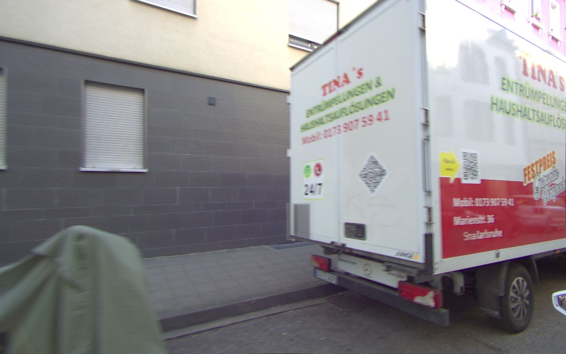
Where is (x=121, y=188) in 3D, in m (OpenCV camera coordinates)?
(-2.76, 0.16, 4.90)

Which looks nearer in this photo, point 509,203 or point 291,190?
point 509,203

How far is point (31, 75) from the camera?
434 centimetres

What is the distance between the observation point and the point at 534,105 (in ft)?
10.9

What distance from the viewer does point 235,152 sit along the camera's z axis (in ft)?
19.5

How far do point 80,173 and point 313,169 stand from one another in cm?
373

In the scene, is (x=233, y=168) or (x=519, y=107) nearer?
(x=519, y=107)

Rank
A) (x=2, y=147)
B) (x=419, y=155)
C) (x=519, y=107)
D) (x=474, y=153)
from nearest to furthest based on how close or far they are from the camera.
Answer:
(x=419, y=155), (x=474, y=153), (x=519, y=107), (x=2, y=147)

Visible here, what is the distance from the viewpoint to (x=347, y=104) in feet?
9.92

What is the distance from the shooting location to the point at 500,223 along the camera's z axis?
2.81 m

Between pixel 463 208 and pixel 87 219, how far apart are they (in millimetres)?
5220

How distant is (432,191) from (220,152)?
14.1 ft

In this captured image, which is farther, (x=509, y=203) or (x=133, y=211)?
(x=133, y=211)

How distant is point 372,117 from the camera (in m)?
2.74

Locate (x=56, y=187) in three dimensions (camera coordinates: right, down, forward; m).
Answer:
(-3.53, 0.12, 4.48)

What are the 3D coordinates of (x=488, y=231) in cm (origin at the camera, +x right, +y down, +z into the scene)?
(188, 46, 267)

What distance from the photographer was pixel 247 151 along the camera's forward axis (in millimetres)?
6073

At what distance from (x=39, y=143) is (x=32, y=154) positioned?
0.18 m

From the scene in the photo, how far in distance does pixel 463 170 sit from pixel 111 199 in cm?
502

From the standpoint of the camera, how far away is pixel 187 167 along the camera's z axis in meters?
5.43

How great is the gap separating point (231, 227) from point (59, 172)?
2.99 m

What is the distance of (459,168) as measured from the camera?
8.13ft

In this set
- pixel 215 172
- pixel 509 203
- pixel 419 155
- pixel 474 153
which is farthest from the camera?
pixel 215 172
